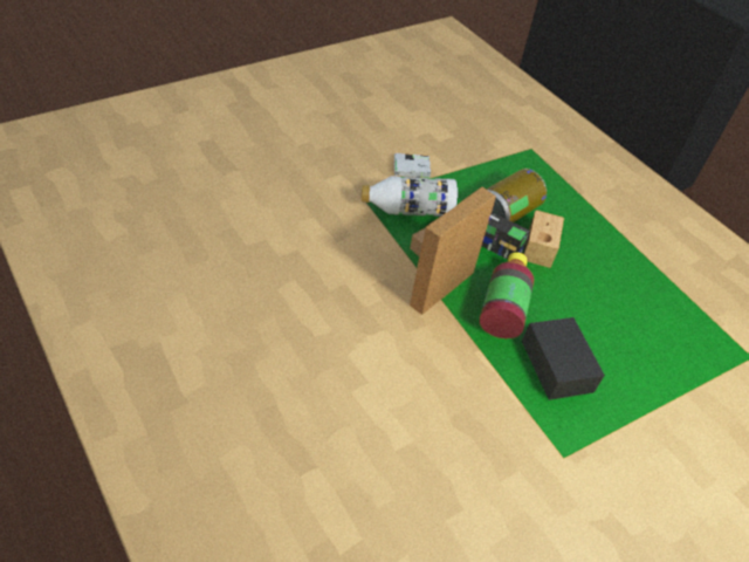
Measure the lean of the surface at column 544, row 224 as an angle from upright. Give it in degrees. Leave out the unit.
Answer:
89
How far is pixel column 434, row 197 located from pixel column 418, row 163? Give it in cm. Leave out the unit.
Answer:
14.9
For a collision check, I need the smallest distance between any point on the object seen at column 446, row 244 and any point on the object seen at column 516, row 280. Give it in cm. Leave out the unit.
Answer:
3.4
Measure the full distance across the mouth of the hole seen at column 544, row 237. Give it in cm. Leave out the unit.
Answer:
2.5
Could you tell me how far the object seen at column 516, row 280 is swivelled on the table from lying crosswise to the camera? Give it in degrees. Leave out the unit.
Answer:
72
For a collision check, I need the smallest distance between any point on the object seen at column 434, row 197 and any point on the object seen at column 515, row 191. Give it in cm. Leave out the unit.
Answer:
4.3
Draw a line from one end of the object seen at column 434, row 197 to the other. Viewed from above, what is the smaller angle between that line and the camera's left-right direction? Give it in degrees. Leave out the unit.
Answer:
2
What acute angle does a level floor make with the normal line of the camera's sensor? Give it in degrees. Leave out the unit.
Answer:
48
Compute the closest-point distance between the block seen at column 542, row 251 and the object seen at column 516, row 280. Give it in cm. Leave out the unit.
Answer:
3.8
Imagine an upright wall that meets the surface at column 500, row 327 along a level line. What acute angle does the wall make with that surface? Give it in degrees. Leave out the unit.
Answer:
0
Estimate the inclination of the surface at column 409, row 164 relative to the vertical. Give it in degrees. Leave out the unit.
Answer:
89
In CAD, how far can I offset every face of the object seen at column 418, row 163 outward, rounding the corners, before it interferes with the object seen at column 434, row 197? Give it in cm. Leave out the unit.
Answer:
6.1
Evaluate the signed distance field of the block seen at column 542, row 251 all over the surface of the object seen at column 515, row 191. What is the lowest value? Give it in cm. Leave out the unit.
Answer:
1.5
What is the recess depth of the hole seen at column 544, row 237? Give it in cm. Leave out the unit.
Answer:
1.5
